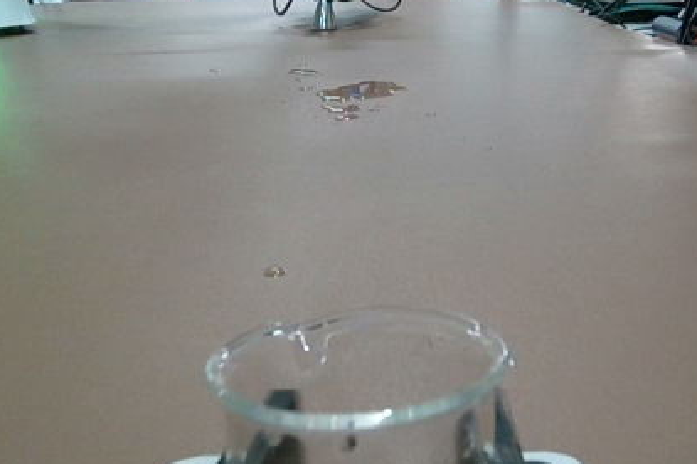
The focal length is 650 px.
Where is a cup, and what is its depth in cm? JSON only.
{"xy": [364, 454], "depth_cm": 10.8}
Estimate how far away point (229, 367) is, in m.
0.17
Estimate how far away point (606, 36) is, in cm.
95.5
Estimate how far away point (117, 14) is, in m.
1.29
